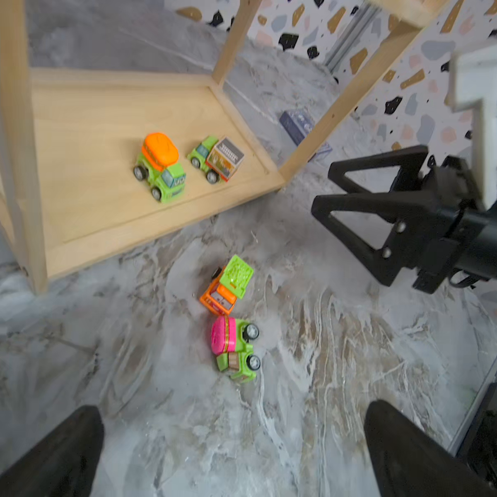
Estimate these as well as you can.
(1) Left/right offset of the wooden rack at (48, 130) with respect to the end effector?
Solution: 15 centimeters left
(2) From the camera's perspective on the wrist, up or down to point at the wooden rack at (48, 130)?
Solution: up
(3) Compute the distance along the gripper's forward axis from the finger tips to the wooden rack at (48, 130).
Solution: 19 centimeters
